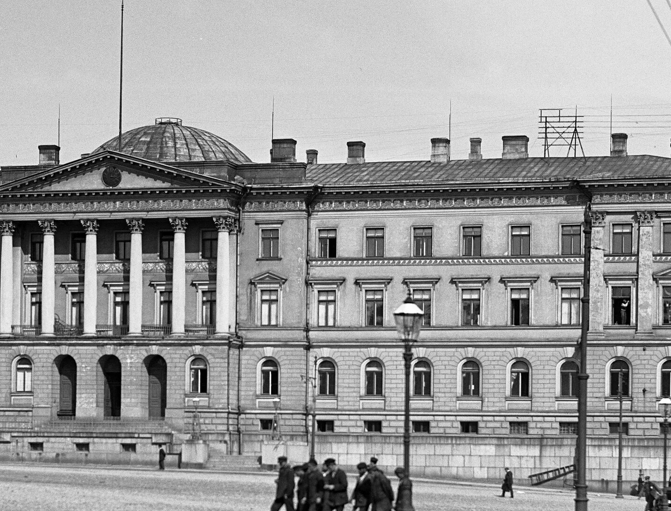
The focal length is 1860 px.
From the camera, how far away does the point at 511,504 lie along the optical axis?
59142 mm

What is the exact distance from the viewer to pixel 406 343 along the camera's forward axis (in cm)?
3380

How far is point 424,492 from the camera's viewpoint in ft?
217

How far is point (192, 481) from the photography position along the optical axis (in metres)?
66.7

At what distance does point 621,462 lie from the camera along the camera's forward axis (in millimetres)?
79281

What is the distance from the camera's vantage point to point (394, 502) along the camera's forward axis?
39.5 m

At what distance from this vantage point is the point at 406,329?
106 ft

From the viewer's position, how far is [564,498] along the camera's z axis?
67815mm
